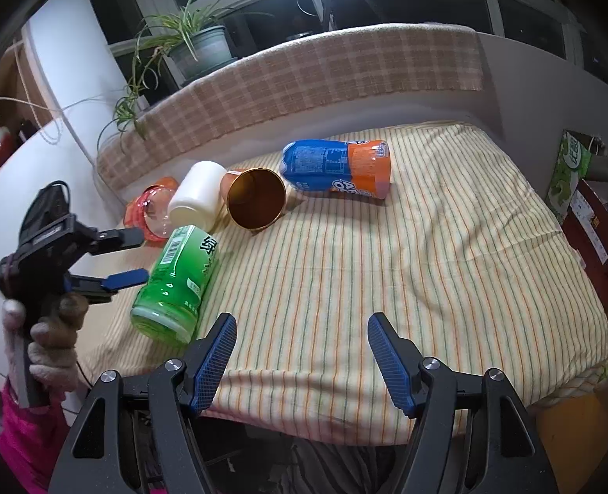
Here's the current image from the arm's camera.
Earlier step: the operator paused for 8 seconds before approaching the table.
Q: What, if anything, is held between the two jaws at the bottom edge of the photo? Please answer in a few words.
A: Nothing is held.
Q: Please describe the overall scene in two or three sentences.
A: A table covered with a striped cloth stands beside a ledge draped in plaid fabric, with a potted plant near the window. Several containers lie on the cloth, including a green one, a white one and a blue and orange one. Black gripper jaws with blue pads appear at the bottom, and a gloved hand holds a similar device on the left.
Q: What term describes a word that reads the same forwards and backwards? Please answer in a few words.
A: A palindrome
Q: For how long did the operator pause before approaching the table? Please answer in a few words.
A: 8 seconds
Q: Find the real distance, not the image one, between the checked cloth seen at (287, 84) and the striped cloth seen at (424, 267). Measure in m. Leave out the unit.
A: 0.357
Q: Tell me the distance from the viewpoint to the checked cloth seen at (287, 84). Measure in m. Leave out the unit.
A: 0.341
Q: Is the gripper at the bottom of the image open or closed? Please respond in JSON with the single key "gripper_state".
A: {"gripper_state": "open"}
